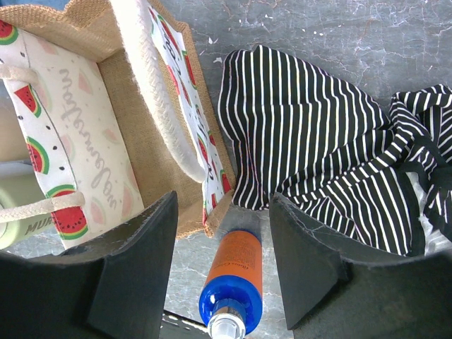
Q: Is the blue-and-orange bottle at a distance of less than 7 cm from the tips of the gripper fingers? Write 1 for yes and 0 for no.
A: 0
